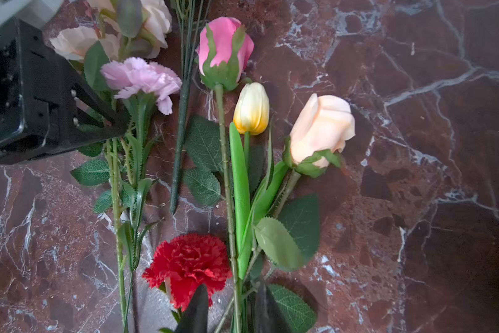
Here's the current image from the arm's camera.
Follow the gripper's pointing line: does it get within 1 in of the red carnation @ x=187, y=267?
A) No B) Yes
A) No
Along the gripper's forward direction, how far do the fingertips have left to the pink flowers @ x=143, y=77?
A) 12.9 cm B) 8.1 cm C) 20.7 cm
A) 12.9 cm
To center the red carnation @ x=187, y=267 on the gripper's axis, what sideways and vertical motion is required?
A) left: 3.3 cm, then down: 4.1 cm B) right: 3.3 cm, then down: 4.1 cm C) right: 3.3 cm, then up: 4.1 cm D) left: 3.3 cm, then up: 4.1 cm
A) left: 3.3 cm, then down: 4.1 cm
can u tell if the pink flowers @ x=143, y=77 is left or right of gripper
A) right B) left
B) left
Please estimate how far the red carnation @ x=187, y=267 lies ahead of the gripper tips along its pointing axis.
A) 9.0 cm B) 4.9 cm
B) 4.9 cm
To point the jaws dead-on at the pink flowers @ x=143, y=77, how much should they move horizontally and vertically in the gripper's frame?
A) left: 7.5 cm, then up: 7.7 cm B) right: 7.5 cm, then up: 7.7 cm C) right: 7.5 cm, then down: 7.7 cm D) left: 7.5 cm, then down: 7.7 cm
A) left: 7.5 cm, then up: 7.7 cm
